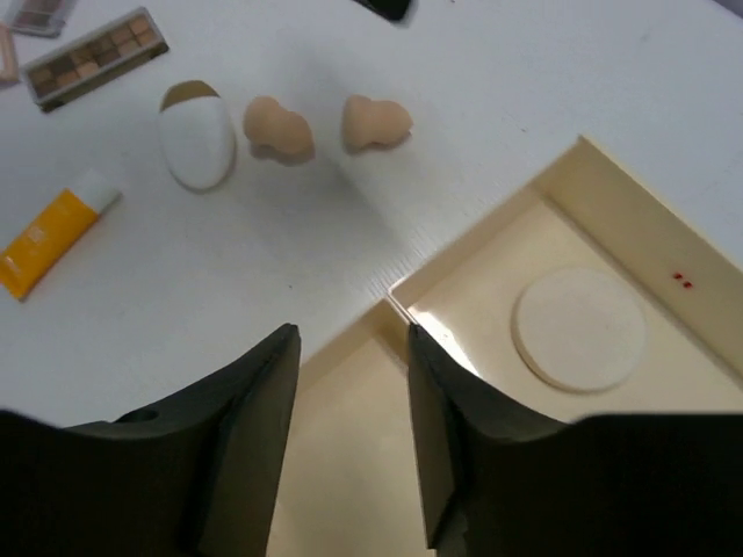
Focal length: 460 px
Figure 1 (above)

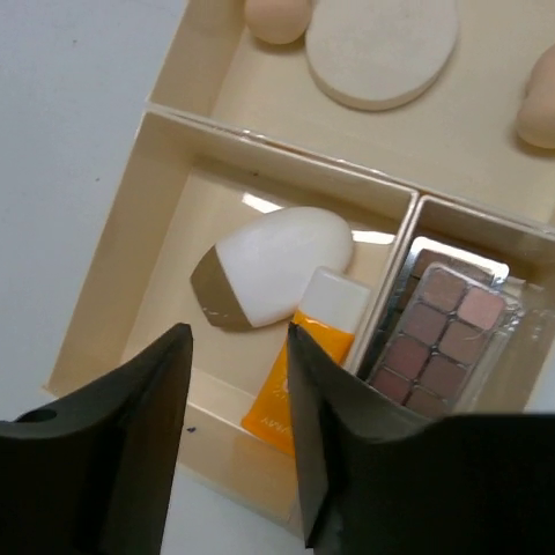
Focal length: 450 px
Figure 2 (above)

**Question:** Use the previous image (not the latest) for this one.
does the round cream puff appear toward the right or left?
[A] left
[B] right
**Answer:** [B] right

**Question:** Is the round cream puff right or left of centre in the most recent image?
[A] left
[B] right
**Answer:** [B] right

